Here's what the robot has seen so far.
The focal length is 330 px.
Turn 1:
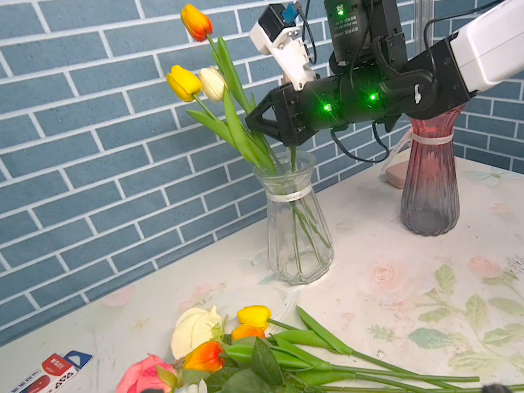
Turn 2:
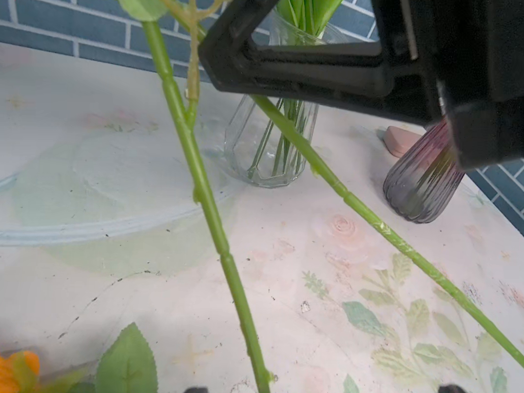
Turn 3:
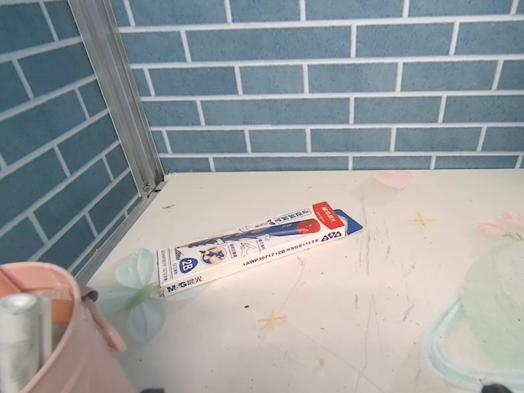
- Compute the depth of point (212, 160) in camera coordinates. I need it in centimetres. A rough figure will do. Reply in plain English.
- Point (212, 160) appears at a camera distance of 50 cm.
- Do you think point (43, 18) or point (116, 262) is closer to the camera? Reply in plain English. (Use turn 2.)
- Of point (116, 262) and point (43, 18), the one nearer the lens is point (116, 262).
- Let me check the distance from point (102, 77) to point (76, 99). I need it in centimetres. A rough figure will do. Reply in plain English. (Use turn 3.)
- The distance separating point (102, 77) and point (76, 99) is roughly 4 cm.
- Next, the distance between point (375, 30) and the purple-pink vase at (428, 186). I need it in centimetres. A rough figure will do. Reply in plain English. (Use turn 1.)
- Point (375, 30) and the purple-pink vase at (428, 186) sit about 28 cm from each other.
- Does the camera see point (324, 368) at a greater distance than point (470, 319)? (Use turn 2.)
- No.
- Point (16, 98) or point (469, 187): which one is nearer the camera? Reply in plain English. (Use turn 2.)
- Out of point (16, 98) and point (469, 187), closest to the camera is point (16, 98).
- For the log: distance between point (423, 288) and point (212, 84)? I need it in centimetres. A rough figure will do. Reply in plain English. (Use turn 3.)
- In the real scene, point (423, 288) and point (212, 84) are separated by 34 cm, point to point.
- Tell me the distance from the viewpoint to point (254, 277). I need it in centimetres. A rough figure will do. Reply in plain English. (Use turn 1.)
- Seen from the camera, point (254, 277) lies at a depth of 56 cm.
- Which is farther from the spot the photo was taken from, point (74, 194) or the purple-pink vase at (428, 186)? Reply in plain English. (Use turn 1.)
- Comparing the purple-pink vase at (428, 186) and point (74, 194), the more distant object is point (74, 194).
